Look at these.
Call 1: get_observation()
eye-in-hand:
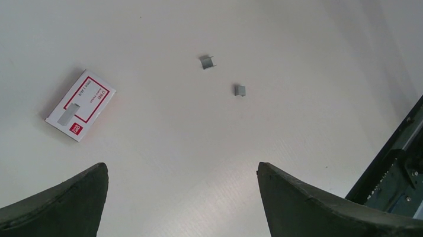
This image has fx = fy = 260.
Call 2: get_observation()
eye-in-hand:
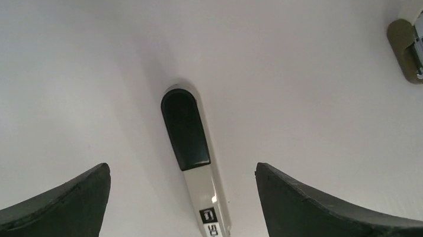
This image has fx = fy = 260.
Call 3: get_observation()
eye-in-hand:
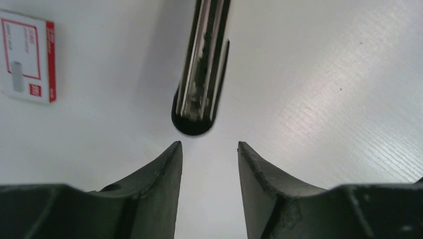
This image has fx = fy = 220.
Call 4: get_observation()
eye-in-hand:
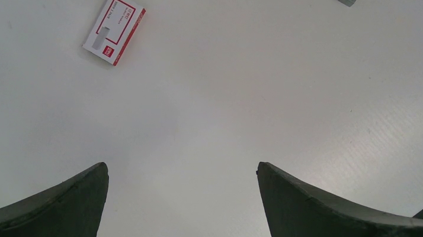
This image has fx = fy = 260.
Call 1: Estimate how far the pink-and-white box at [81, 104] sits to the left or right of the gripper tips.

Left 10.6 centimetres

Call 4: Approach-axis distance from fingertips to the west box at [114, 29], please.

17.9 centimetres

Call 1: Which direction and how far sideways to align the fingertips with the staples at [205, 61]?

Right 2.8 centimetres

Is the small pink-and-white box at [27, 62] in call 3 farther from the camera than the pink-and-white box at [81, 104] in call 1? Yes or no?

No

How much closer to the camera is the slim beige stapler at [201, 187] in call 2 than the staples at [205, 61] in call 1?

12.7 centimetres

